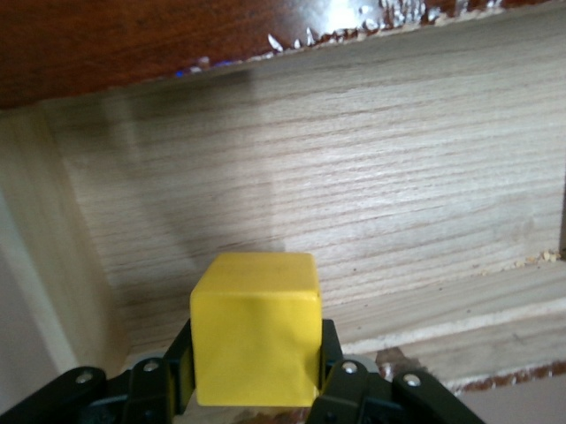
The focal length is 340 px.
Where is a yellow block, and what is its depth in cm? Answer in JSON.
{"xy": [256, 306], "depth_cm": 12.6}
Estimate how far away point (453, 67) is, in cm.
18.8
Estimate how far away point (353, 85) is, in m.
0.185
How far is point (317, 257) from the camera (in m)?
0.211
